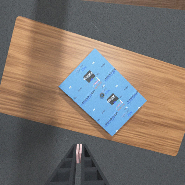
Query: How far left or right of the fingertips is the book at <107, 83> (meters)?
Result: 0.059 m right
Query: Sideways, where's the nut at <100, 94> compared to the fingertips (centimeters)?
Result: 4.3 cm right
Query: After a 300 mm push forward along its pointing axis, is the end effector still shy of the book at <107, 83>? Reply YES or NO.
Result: NO
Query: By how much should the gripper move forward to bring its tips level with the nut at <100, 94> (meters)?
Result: 0.190 m
